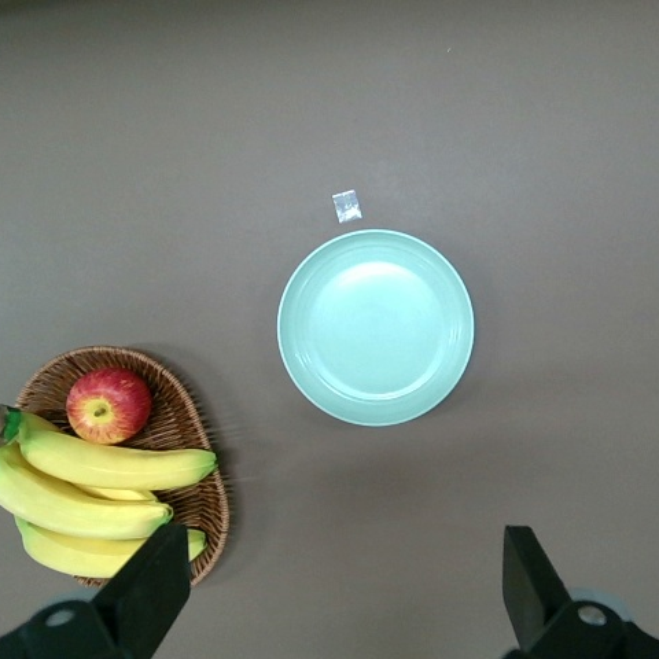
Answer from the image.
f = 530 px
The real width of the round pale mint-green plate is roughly eight inches.
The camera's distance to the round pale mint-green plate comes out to twenty-two inches.
